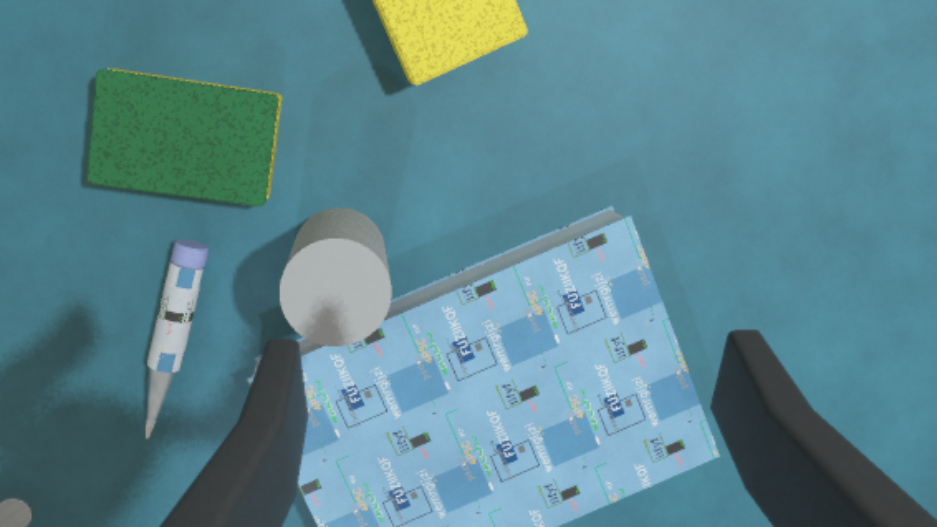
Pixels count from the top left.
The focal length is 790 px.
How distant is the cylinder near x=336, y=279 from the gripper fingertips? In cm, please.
21.3 centimetres
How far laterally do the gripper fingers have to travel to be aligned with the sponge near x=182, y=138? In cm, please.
13.8 centimetres to the left
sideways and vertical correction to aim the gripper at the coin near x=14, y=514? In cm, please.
24.9 centimetres to the left, then 27.6 centimetres down
